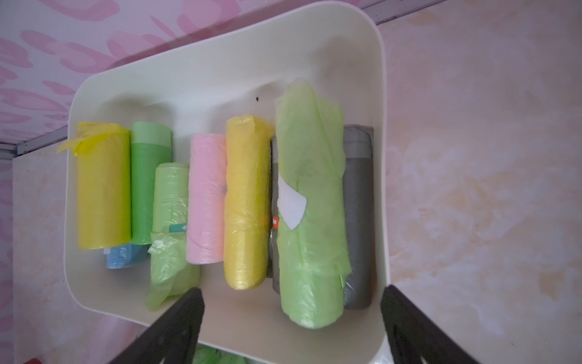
If the image were rotated by two quarter turns, would the storage box at <188, 87> sit on the left or right?
Options: right | left
-> right
With sorted(objs, key=lambda o: o.x), would the storage box at <188, 87> appear after or before a detection at the image's centre column?
Options: before | after
-> before
